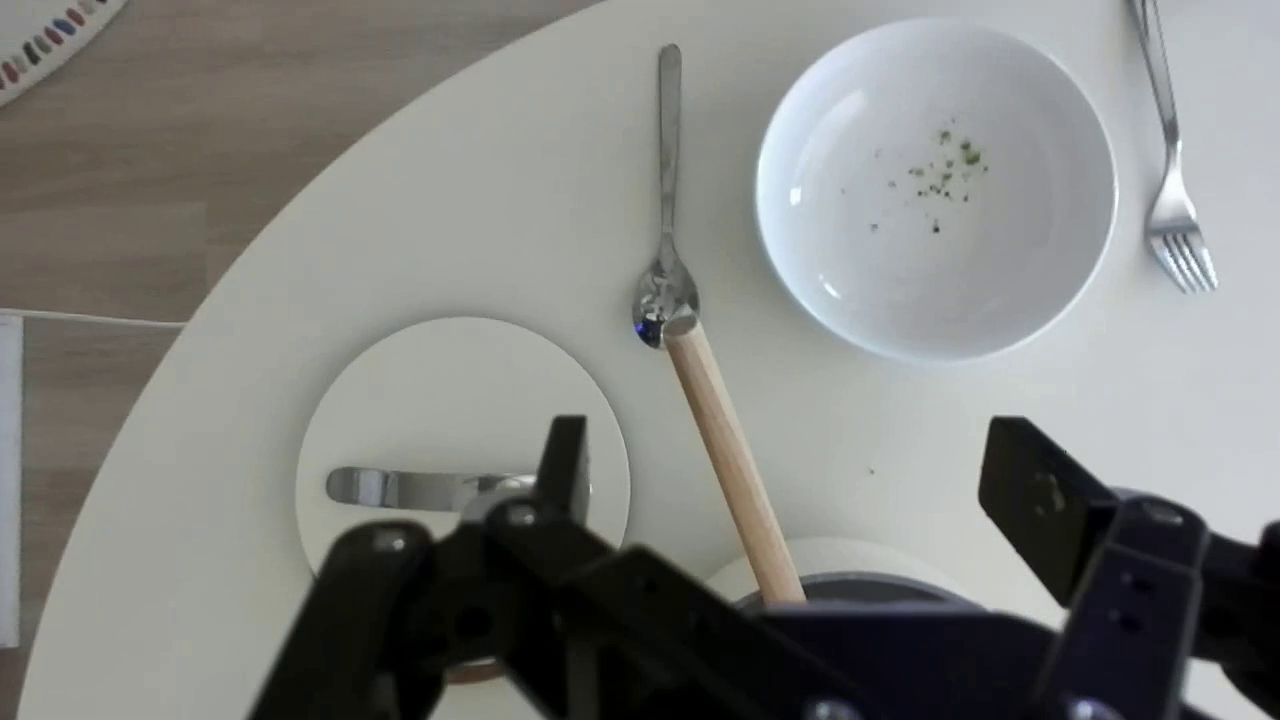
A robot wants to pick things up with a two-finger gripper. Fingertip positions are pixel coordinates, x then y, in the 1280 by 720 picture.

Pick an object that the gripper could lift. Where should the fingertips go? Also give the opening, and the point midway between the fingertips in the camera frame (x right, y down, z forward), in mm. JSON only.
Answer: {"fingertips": [[680, 464], [776, 427]], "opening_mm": 34, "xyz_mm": [27, 28, 241]}

